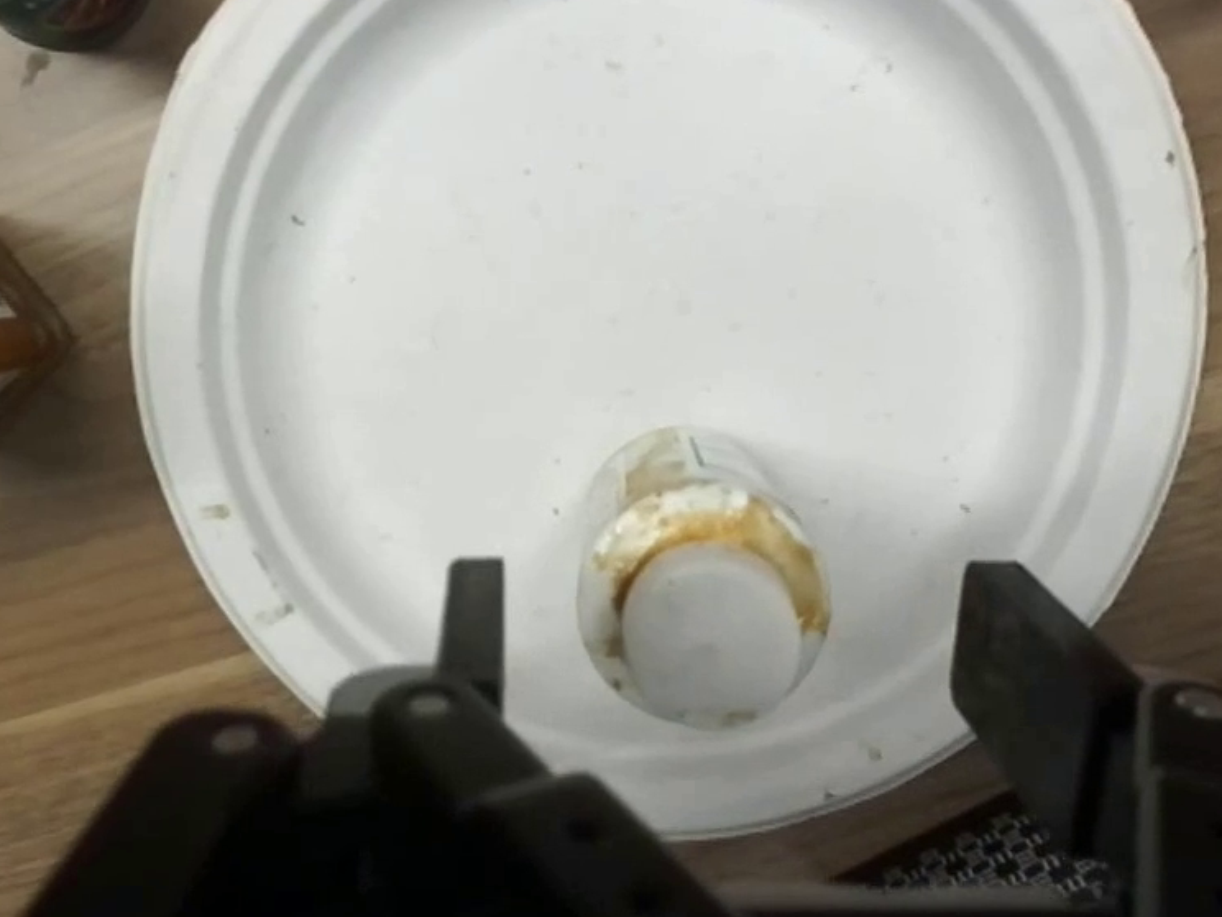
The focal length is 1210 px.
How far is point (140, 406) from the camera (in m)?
0.263
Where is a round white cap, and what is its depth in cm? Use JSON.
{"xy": [712, 635], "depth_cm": 17.9}
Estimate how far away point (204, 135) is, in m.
0.250
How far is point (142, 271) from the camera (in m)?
0.258
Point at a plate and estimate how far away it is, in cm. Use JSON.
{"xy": [661, 142], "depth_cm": 25.8}
